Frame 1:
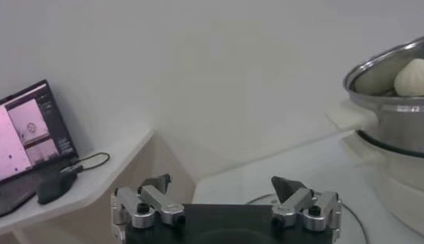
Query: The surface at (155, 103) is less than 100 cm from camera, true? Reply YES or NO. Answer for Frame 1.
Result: YES
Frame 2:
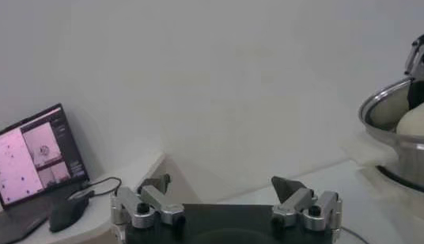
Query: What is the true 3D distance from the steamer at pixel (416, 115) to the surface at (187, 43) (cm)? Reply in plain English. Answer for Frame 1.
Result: The steamer at pixel (416, 115) and the surface at (187, 43) sit about 54.5 cm from each other.
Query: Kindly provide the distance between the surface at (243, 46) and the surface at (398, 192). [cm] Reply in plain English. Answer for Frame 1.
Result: The direct distance between the surface at (243, 46) and the surface at (398, 192) works out to 46.8 cm.
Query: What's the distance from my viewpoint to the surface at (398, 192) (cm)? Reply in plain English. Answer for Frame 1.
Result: Judging by eye, the surface at (398, 192) is 36.9 cm from the camera.
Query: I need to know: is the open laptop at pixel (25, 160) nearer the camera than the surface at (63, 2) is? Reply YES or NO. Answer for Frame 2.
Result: NO
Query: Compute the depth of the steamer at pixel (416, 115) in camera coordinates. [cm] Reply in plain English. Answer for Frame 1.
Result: From where the picture was taken, the steamer at pixel (416, 115) is about 28.0 cm away.
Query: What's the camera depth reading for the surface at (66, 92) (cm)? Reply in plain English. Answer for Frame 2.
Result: The surface at (66, 92) has a depth from the camera of 79.0 cm.
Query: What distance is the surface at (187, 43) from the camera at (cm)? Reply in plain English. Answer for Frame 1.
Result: Seen from the camera, the surface at (187, 43) lies at a depth of 69.6 cm.
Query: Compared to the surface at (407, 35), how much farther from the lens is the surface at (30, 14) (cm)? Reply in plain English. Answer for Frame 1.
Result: Subtracting the depth of the surface at (407, 35) from that of the surface at (30, 14) gives 10.4 cm.
